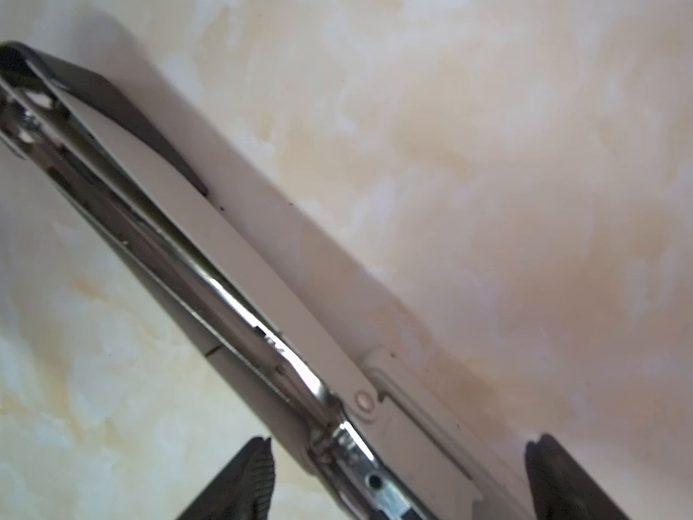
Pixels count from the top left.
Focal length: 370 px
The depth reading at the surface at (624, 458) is 0.10m.
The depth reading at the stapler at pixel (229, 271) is 0.11m.
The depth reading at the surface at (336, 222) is 0.12m.
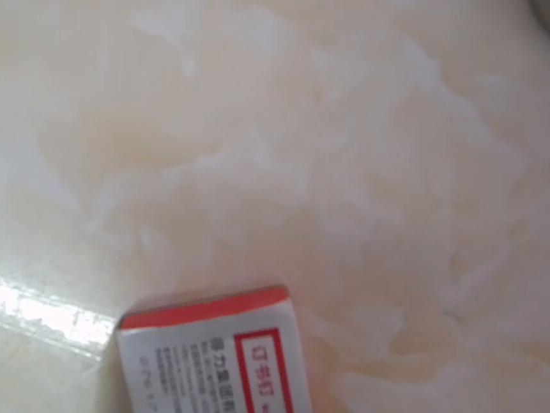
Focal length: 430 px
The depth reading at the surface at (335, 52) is 0.10m.
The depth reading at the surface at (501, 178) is 0.10m.
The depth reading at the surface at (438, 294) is 0.11m.
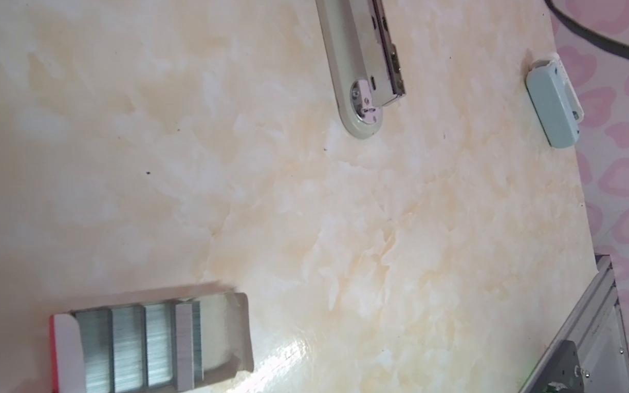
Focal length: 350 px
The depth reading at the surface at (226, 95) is 0.19m.
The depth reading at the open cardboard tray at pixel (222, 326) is 0.17m.
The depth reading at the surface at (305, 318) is 0.20m.
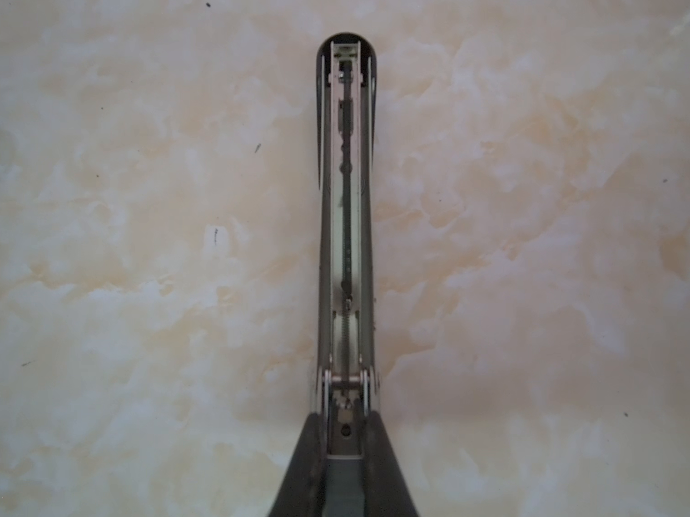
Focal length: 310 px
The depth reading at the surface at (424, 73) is 0.17m.
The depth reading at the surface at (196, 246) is 0.15m.
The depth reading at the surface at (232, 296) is 0.14m.
